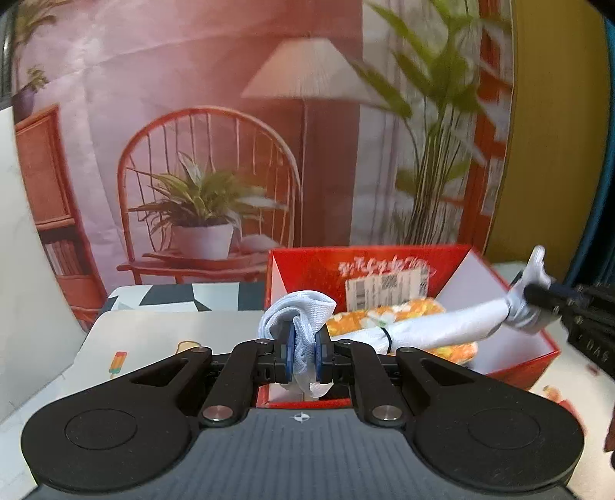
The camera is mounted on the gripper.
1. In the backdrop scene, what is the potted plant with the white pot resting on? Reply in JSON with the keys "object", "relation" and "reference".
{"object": "potted plant", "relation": "on", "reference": "wooden chair"}
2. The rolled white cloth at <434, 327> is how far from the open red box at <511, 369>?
107 mm
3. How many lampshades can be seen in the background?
One
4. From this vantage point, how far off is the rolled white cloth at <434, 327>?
183 mm
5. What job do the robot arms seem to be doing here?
Handling white cloth at a box
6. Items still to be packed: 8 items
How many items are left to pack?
8 items
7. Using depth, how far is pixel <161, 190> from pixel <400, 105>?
519 mm
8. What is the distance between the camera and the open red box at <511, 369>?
192 mm
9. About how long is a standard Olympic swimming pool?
A standard Olympic swimming pool is 50 metres long.
